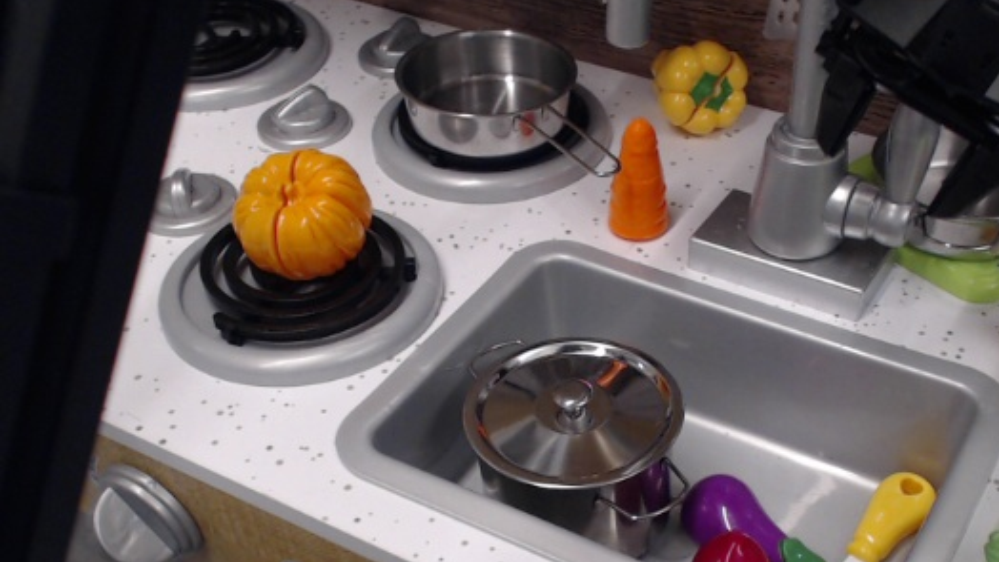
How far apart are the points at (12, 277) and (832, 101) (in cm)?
38.0
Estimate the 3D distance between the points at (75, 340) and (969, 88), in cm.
36.2
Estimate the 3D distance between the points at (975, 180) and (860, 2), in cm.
8.3
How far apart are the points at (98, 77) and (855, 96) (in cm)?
36.7
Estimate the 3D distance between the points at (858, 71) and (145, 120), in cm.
35.4
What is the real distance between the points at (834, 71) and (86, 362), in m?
0.361
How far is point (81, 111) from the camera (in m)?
0.146
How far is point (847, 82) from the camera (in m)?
0.457
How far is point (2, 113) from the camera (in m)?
0.143
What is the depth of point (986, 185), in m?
0.462
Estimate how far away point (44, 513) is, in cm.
17.2
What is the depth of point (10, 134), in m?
0.142
